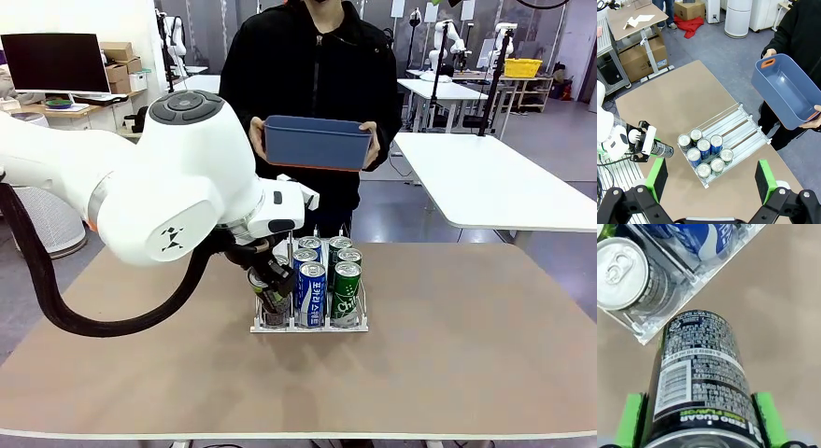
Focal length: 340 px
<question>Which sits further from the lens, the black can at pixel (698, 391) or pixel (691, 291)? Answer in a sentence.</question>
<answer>In this photo, of pixel (691, 291) and the black can at pixel (698, 391), the more distant one is pixel (691, 291).</answer>
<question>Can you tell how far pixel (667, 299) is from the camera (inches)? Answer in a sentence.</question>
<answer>From the viewpoint of this photo, pixel (667, 299) is 12 inches away.</answer>
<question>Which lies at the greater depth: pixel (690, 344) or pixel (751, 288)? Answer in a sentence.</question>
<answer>Given pixel (690, 344) and pixel (751, 288), the farther one from the lens is pixel (751, 288).</answer>
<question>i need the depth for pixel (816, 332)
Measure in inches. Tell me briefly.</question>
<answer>Measured from the camera, pixel (816, 332) is 13 inches away.</answer>
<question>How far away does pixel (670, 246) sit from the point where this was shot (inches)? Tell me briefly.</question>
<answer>In camera coordinates, pixel (670, 246) has a depth of 13 inches.</answer>
